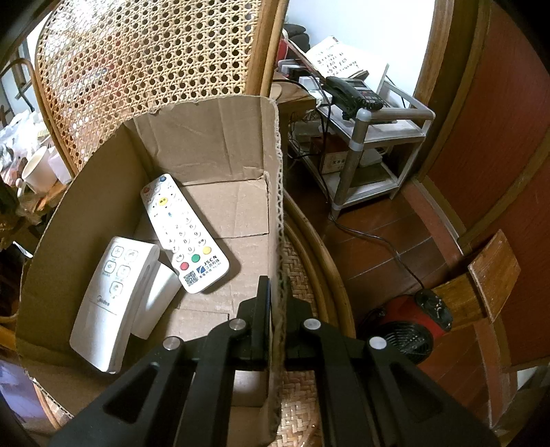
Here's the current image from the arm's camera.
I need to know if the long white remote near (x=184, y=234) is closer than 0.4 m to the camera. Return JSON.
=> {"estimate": true}
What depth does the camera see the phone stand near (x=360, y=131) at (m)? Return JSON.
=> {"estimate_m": 0.416}
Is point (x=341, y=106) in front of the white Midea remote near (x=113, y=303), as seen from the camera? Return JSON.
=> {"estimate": false}
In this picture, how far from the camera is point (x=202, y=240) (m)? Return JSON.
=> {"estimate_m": 0.171}
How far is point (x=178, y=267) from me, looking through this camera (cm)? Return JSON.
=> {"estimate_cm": 16.0}
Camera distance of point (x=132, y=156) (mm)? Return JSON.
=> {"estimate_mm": 184}
